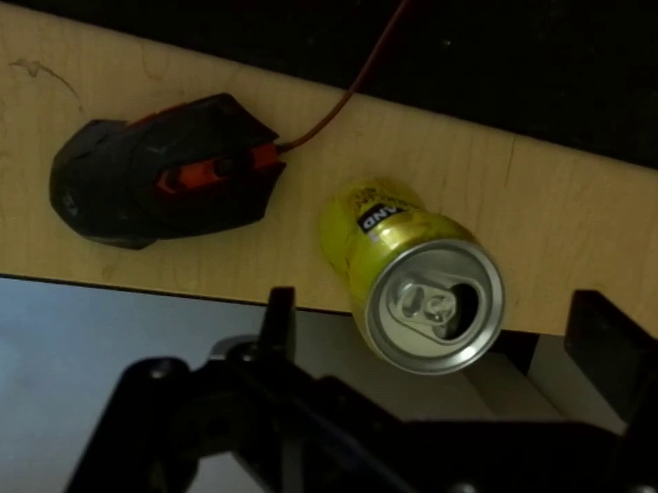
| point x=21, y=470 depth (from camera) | 55.8 cm |
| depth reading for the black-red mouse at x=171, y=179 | 22.9 cm |
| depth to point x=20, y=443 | 59.3 cm |
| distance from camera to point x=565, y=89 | 27.5 cm |
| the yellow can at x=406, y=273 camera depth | 16.9 cm |
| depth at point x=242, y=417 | 11.5 cm |
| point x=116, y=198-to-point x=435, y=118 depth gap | 4.2 cm |
